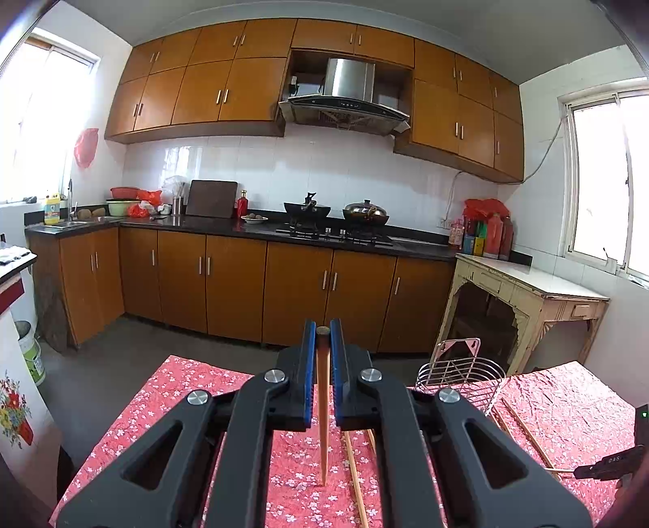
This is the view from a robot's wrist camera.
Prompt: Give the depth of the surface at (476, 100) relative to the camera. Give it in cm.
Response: 137.3 cm

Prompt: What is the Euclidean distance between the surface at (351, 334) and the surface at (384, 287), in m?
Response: 0.368 m

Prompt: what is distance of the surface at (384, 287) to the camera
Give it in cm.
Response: 146.5 cm

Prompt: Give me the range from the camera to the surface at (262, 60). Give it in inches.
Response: 50.5 in

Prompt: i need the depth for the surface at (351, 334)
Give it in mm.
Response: 1538 mm

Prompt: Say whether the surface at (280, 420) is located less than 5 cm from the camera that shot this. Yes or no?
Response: No

